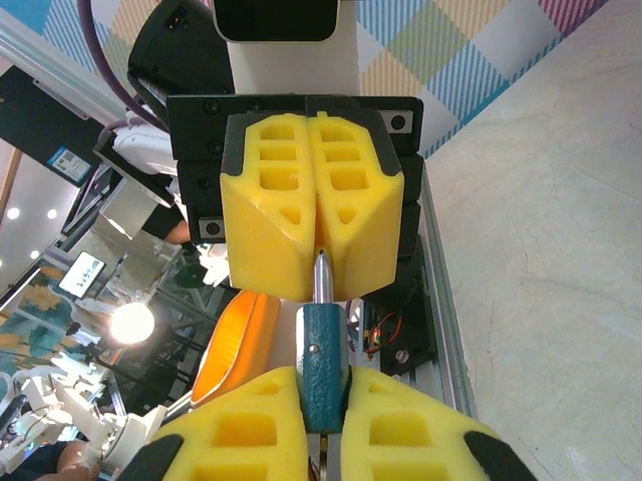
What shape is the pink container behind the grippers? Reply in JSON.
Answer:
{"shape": "curved", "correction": "the container is orange, not pink"}
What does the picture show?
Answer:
Two pairs of yellow gripper fingers meet at a blue-green object with a pointed metal tip, with a pale surface on the right and a cluttered room with bright lights on the left.
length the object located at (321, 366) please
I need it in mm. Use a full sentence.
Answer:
At its longest, the object located at (321, 366) measures roughly 36 millimetres.
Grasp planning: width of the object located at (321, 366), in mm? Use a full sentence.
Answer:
The width of the object located at (321, 366) is 10 millimetres.
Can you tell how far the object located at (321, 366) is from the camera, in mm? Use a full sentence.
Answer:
The distance from the camera to the object located at (321, 366) is 76 millimetres.
